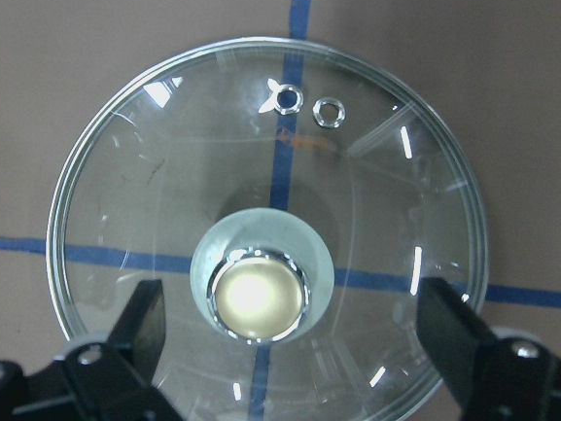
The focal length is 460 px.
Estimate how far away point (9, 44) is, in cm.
24.3
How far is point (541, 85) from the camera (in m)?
0.235
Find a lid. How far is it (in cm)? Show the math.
Pixel: (270, 177)
Edge pixels: (49, 228), (485, 228)
Size in the image = 485 - 49 = 436 px
Real size: about 24.0 cm
Depth = focal length * real size / size in the image = 460 * 24.0 / 436 = 25.3 cm
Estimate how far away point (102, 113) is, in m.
0.244
